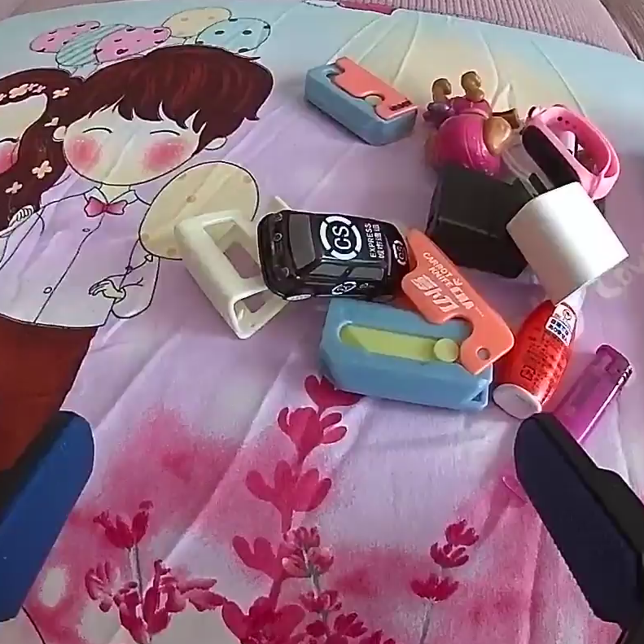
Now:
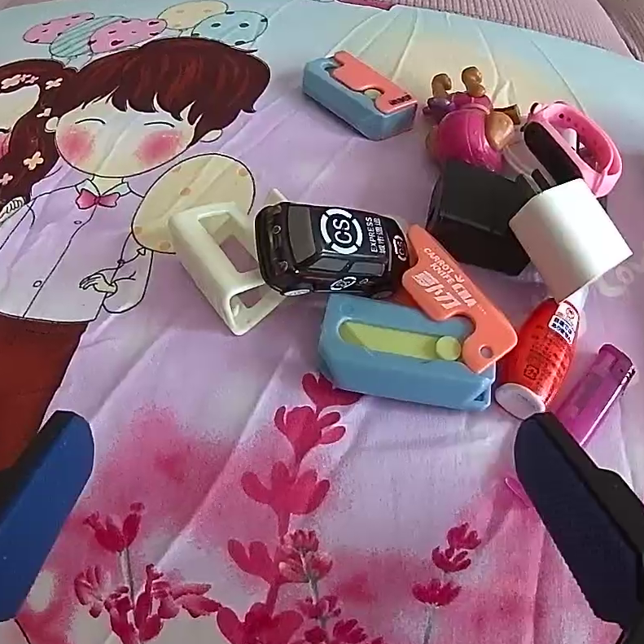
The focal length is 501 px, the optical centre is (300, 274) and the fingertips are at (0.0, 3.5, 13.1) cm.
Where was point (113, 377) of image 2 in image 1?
[123, 380]
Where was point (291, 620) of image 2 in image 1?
[293, 614]
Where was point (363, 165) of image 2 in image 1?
[364, 171]
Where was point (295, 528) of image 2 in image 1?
[297, 525]
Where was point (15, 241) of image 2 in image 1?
[26, 248]
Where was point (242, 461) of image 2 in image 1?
[246, 460]
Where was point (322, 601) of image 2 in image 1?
[324, 595]
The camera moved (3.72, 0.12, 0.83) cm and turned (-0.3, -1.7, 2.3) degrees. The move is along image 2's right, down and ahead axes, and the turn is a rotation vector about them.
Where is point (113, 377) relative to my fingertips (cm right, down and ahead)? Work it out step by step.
Match in image 1: (123, 380)
Lens distortion: too large to triangulate
Estimated depth ~ 19.3 cm
Right of the camera ~ -7.7 cm
Down from the camera ~ 4.2 cm
Offset = (right, down, depth) - fingertips = (-7.7, 4.2, 19.3) - (0.0, 3.5, 13.1) = (-7.7, 0.7, 6.2) cm
Between the fingers? no
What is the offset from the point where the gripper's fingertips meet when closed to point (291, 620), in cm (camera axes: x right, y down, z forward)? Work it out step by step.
Match in image 1: (293, 614)
Lens distortion: too large to triangulate
Estimated depth ~ 13.7 cm
Right of the camera ~ -0.3 cm
Down from the camera ~ 11.5 cm
Offset = (right, down, depth) - fingertips = (-0.3, 11.5, 13.7) - (0.0, 3.5, 13.1) = (-0.3, 8.0, 0.6) cm
Between the fingers? no
